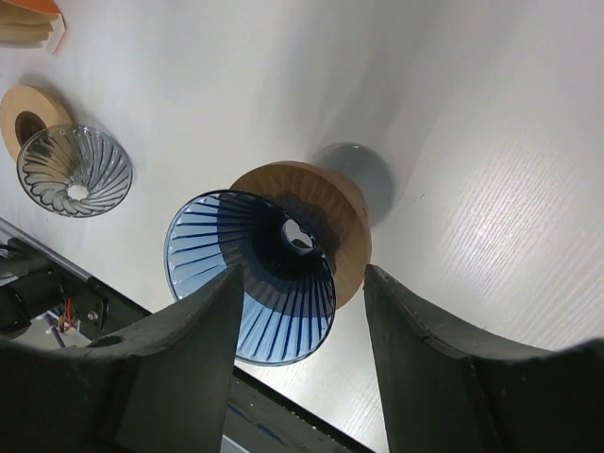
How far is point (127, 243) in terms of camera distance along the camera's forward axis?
1.610 ft

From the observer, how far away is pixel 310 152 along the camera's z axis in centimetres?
35.0

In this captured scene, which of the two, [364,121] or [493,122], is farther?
[364,121]

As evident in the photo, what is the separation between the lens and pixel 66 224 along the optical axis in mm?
526

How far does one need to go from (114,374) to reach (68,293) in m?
0.62

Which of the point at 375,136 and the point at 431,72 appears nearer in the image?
the point at 431,72

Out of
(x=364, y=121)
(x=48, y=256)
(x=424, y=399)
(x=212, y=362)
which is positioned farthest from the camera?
(x=48, y=256)

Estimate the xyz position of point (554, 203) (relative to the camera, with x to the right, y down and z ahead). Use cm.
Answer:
(19.6, -2.0, 28.8)

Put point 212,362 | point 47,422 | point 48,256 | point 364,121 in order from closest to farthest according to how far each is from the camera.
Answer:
point 47,422
point 212,362
point 364,121
point 48,256

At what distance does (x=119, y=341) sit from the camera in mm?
74

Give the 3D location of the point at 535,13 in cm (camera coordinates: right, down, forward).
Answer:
(15.9, -14.9, 25.3)

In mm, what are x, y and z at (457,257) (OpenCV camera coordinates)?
(136, 25, 332)

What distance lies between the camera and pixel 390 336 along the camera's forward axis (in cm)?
10.1

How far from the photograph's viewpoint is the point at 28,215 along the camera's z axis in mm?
552

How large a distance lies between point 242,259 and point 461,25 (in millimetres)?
234

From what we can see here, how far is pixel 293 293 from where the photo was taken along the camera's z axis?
0.23m

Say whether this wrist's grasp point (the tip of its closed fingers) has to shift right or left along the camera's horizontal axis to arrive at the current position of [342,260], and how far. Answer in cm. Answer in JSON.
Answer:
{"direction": "right", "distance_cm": 2.2}

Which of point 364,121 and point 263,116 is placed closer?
point 364,121

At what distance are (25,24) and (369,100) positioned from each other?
0.39 metres

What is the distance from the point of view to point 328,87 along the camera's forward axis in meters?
0.32

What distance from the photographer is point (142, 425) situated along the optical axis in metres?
0.06

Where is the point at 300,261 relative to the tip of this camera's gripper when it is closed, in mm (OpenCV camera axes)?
(-3, 5, 96)

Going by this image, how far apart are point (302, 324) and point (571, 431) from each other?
17.2 cm

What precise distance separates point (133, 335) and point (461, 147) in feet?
0.95

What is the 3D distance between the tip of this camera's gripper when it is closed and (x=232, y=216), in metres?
0.08

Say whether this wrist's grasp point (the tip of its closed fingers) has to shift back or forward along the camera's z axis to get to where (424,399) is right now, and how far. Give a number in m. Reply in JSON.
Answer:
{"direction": "back", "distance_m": 0.076}
